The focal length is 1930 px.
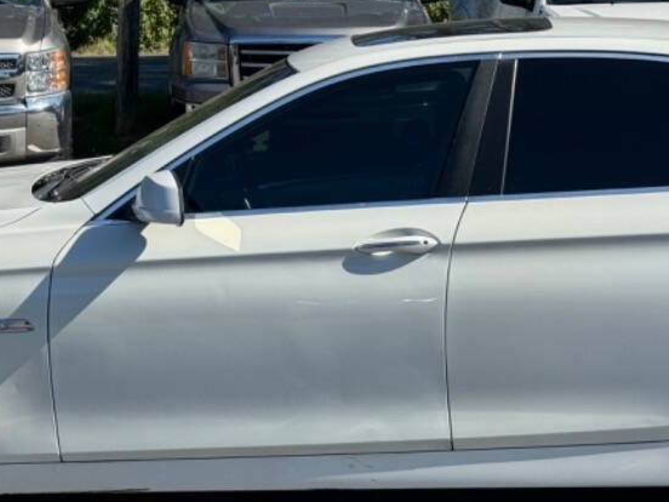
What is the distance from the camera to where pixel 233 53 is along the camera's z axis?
536 inches

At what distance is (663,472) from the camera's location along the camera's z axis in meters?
6.00

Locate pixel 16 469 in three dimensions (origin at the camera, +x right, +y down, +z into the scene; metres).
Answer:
(-0.99, 0.68, 6.00)

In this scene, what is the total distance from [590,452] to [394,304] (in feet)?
2.55

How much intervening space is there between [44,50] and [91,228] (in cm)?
729

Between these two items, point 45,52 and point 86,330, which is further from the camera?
point 45,52

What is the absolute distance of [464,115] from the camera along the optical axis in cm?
609

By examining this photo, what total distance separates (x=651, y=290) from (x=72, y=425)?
6.00 feet

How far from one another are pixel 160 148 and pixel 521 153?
3.76ft

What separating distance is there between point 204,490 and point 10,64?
7252 millimetres

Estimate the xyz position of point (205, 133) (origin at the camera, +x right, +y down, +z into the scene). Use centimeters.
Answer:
(-41, -37, 610)

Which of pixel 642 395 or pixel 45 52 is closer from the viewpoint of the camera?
pixel 642 395

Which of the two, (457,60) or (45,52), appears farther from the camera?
(45,52)

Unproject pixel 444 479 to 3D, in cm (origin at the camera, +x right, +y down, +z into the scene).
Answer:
(34, 71, 598)

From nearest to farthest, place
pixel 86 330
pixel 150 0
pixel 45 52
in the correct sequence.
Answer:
1. pixel 86 330
2. pixel 45 52
3. pixel 150 0

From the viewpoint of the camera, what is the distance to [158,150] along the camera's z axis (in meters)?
6.15

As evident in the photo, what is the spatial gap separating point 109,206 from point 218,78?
771 cm

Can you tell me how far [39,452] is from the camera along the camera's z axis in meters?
5.97

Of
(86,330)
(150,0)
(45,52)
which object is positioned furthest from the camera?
(150,0)

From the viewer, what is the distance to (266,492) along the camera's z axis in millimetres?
6753

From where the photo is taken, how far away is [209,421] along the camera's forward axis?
19.5ft

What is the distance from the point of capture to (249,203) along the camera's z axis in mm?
6041

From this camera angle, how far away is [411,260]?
19.4 ft
